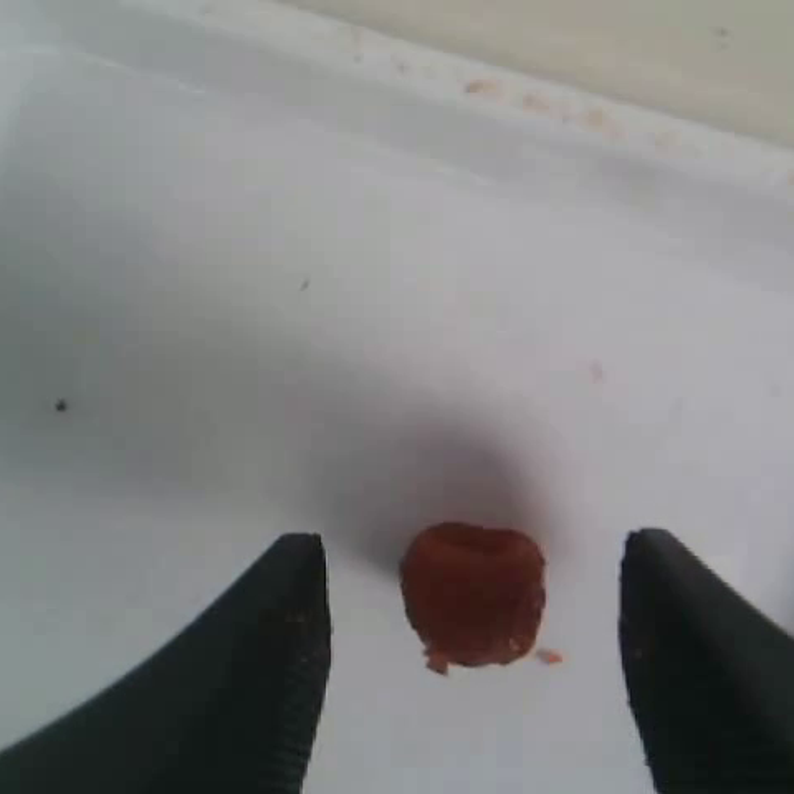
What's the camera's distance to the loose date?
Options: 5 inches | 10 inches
5 inches
